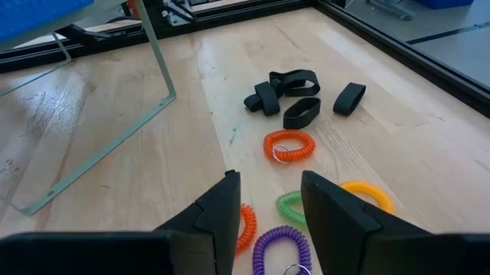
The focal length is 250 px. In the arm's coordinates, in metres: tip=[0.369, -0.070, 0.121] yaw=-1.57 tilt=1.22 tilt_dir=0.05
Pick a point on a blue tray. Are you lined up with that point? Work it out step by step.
Blue tray: pixel (24, 14)
Going straight down, the gripper lands: below the image
Offset right in the image ~ -0.173 m
Offset up in the image ~ 0.131 m
Image right, in the arm's axes = (cos(yaw), sin(yaw)) = (cos(-1.57), sin(-1.57)) = (0.001, -1.000)
Image up, in the arm's axes = (-sin(yaw), cos(yaw)) = (1.000, 0.001)
Move = offset right * image right + offset up * image up = -0.173 * (0.001, -1.000) + 0.131 * (1.000, 0.001) = (0.131, 0.173) m
Target = tip + move = (0.369, -0.070) + (0.131, 0.173) = (0.500, 0.103) m
Distance to move = sqrt(0.131**2 + 0.173**2) = 0.217 m
Lined up (within 0.02 m)? 0.217 >= 0.02, so no
